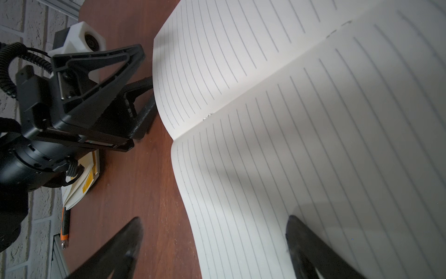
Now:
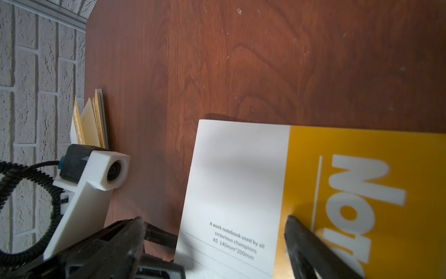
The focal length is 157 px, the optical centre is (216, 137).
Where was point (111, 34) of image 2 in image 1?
[107, 20]
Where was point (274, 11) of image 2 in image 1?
out of view
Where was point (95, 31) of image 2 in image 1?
[89, 18]
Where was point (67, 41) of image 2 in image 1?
[58, 27]
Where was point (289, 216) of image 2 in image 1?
moved
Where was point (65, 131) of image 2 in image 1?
hidden
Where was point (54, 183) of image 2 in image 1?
moved
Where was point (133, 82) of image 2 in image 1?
hidden
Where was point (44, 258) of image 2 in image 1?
moved
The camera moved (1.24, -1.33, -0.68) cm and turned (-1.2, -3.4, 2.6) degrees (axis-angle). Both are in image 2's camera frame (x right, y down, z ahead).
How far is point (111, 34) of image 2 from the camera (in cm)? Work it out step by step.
In image 1: (107, 20)
Lens distortion: small, but non-square pixels can throw off triangulation
Depth ≈ 33.4 cm
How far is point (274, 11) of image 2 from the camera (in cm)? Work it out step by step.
In image 1: out of view, so can't triangulate
Depth ≈ 10.3 cm
